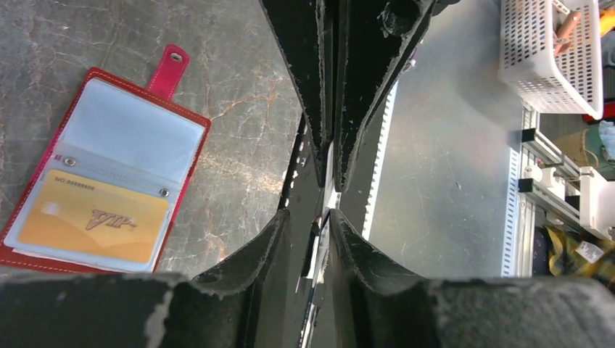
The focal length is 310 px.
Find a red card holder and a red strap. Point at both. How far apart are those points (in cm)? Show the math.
Red card holder: at (163, 130), depth ≈ 27.0 cm
Red strap: at (175, 58), depth ≈ 28.7 cm
Offset in the image plane ≈ 6.9 cm
Depth offset = 28.7 - 27.0 = 1.7 cm
Distance = √(offset in the image plane² + depth offset²) = √(6.9² + 1.7²) = 7.1 cm
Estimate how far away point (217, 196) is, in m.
0.30
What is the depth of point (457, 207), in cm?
51.5
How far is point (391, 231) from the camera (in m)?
0.42
